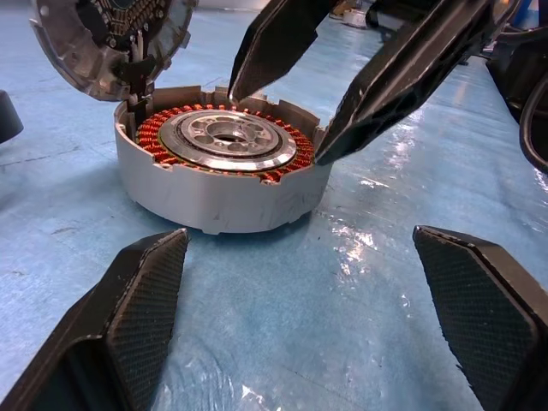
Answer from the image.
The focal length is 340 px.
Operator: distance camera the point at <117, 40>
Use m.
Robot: Around 0.123 m
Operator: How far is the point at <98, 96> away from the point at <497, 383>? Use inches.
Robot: Around 5.6 in
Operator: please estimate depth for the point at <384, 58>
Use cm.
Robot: Around 9.9 cm
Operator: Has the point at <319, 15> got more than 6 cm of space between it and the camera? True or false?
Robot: True
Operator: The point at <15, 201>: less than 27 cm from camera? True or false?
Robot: True
